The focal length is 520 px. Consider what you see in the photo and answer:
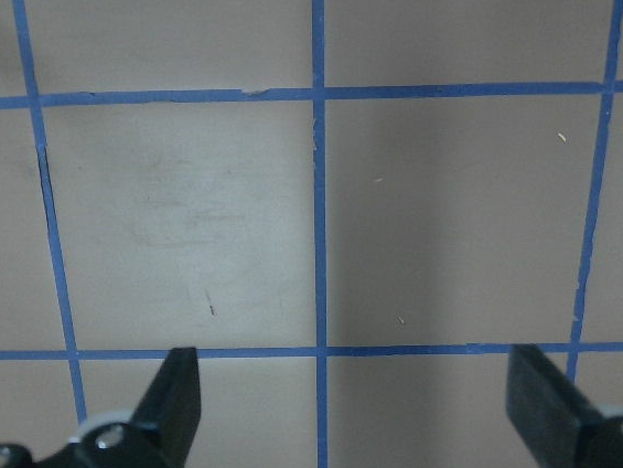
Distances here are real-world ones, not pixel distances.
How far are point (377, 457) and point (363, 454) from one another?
15 millimetres

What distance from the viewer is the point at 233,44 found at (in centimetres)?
41.8

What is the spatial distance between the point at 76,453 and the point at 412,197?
0.39 meters

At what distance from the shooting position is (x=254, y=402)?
50.9 centimetres

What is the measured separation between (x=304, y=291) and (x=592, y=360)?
0.28 metres

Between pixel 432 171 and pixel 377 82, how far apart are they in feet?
0.29

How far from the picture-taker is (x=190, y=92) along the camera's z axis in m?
0.43

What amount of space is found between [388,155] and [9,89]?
0.32 metres

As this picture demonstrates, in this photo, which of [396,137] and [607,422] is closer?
[607,422]

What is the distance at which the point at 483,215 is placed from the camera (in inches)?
17.87

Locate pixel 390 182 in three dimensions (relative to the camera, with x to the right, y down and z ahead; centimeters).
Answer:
(6.9, -4.5, 44.7)

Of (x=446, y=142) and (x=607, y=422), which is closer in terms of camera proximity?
(x=607, y=422)

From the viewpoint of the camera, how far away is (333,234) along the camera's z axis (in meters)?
0.46

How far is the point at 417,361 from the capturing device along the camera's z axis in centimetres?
49.4

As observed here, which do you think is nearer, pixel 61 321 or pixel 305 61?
pixel 305 61

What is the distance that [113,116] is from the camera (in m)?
0.43

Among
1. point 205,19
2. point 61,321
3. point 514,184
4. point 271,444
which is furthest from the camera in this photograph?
point 271,444

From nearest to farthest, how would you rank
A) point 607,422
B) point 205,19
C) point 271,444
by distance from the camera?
1. point 607,422
2. point 205,19
3. point 271,444

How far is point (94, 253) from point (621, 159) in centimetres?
47.0

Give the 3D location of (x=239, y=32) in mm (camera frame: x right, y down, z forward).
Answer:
(-58, -162, 415)

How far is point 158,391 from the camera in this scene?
119 mm

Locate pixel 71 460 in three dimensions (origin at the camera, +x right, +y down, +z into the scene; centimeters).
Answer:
(-4.5, 4.3, 9.7)

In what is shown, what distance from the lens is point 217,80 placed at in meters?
0.43
